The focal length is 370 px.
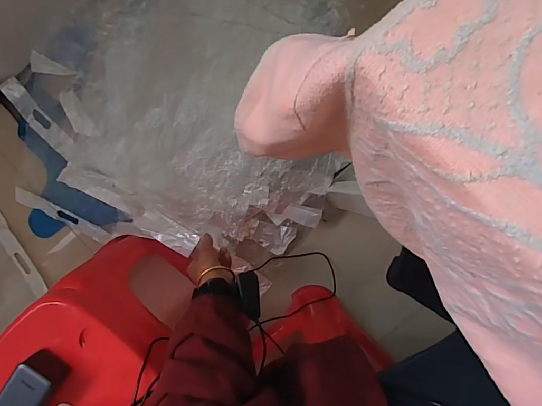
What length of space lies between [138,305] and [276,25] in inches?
22.12

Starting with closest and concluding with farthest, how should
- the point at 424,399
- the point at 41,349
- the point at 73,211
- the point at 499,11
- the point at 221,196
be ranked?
the point at 499,11 < the point at 424,399 < the point at 41,349 < the point at 221,196 < the point at 73,211

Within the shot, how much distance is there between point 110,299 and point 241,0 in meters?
0.60

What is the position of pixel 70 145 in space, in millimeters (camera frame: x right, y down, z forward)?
(-476, -135, 843)

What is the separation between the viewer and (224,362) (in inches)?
15.69

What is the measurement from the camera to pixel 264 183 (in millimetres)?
797

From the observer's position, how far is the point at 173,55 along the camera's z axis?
755 mm

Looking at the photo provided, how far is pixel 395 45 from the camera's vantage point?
7.36 inches

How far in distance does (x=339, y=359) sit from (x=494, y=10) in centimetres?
38.9

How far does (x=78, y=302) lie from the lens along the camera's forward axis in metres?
0.48

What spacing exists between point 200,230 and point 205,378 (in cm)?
36.4

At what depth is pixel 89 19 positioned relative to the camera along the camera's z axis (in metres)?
0.85

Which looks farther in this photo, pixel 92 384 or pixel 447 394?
pixel 92 384

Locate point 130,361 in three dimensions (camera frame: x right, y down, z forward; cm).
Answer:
(-20.0, 22.4, 48.6)

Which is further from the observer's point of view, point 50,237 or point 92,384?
point 50,237

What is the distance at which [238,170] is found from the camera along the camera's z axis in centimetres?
73.0

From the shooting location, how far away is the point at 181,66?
74.6 centimetres

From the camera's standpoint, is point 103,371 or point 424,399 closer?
point 424,399

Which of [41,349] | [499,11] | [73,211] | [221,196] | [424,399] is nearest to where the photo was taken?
[499,11]

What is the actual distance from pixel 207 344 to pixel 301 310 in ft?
1.51

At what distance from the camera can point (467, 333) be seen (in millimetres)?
379

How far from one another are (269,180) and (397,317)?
1.538 ft

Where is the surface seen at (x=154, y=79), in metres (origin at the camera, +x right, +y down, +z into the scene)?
(-0.244, -0.252, 0.768)
